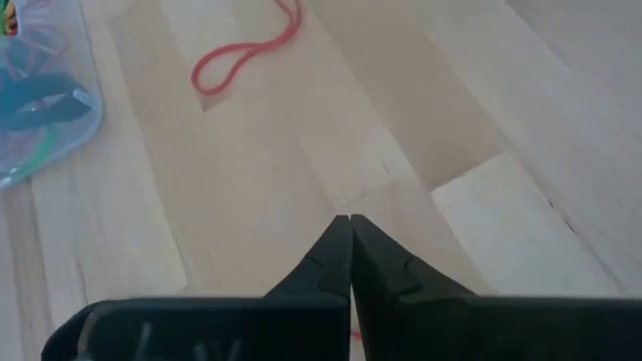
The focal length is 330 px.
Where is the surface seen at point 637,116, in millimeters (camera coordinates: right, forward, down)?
(147, 149, -29)

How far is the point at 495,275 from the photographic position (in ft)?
0.480

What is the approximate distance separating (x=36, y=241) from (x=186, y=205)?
0.116 metres

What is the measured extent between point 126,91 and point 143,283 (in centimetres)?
13.7

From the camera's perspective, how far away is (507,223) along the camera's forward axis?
0.151 m

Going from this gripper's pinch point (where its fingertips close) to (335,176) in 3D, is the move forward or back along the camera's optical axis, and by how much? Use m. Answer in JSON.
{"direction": "forward", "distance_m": 0.069}

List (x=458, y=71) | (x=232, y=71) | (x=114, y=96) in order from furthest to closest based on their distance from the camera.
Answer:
(x=114, y=96) > (x=232, y=71) > (x=458, y=71)

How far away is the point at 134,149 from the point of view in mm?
218

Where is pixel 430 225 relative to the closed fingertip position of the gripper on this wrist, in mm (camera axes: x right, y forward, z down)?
(44, 50, 4)

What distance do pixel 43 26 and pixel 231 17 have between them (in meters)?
0.183

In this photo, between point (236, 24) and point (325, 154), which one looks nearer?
point (325, 154)

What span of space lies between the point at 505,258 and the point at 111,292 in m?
0.217

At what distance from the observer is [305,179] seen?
18.2 cm

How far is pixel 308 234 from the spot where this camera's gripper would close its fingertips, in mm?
67

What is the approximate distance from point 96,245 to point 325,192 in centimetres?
15.2

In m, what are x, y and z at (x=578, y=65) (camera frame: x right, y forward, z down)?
(0.130, 0.161, -0.057)

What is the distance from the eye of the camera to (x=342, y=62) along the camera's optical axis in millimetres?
196

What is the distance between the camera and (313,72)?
0.653 feet

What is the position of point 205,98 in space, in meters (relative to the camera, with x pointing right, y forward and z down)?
(-0.075, 0.215, -0.054)

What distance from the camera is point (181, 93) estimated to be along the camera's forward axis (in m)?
0.221

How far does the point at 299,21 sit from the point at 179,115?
0.101 metres

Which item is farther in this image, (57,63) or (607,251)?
(57,63)

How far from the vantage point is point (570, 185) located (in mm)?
148

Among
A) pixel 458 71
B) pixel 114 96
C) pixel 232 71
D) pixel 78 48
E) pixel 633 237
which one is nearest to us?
pixel 633 237

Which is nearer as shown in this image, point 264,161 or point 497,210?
point 497,210

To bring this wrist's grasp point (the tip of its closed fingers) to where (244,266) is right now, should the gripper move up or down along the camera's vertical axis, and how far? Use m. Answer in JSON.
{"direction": "down", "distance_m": 0.028}

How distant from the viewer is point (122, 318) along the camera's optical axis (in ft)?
0.109
